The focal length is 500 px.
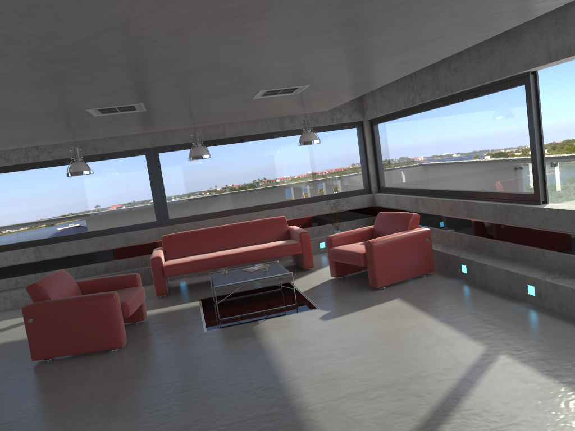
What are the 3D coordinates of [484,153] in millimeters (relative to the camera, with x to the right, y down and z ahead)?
(2627, -828, 6647)

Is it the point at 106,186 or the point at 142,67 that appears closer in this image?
the point at 142,67

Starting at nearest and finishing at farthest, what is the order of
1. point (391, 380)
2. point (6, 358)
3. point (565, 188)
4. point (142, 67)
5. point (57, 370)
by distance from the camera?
point (142, 67) < point (391, 380) < point (57, 370) < point (6, 358) < point (565, 188)

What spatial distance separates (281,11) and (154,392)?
11.0ft

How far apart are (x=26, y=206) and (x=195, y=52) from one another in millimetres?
7031

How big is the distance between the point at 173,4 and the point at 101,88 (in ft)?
6.59

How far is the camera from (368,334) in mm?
5074

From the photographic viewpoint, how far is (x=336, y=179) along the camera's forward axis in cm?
1017

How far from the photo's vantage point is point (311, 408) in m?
3.72

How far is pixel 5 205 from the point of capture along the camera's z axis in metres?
8.88

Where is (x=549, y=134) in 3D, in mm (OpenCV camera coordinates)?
(10181, -3154, 19353)

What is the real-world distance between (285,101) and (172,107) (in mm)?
1599

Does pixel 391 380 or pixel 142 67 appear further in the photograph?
pixel 391 380

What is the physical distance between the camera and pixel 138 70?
3.60 meters

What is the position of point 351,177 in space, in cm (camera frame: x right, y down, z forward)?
(131, -79, 1023)

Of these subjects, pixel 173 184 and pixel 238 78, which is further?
pixel 173 184

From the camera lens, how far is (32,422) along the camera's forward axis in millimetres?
4141

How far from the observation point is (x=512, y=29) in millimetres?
5474

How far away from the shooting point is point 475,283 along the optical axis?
20.7 feet

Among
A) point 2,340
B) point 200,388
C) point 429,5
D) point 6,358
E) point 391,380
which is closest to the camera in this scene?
point 429,5

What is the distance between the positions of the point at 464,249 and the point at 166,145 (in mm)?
5545

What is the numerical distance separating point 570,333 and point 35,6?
468cm

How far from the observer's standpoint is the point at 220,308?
6.78 meters
